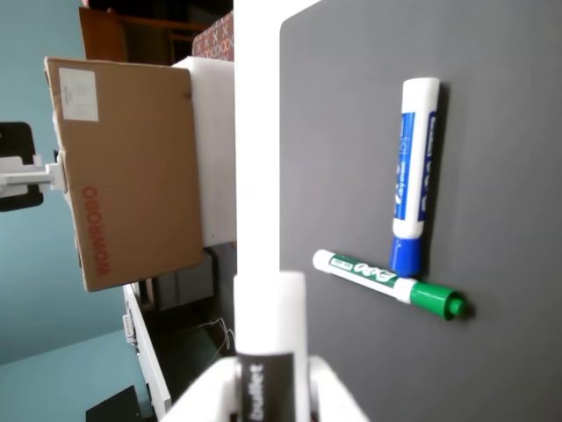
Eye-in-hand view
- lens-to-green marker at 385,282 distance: 20.9 centimetres
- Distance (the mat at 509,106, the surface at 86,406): 317.0 centimetres
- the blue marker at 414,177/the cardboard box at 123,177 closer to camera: the blue marker
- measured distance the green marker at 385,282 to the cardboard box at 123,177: 52.5 centimetres
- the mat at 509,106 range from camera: 14.4 centimetres
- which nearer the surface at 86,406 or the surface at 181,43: the surface at 181,43
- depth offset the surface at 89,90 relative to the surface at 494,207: 35.8 centimetres
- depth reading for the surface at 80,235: 55.6 centimetres
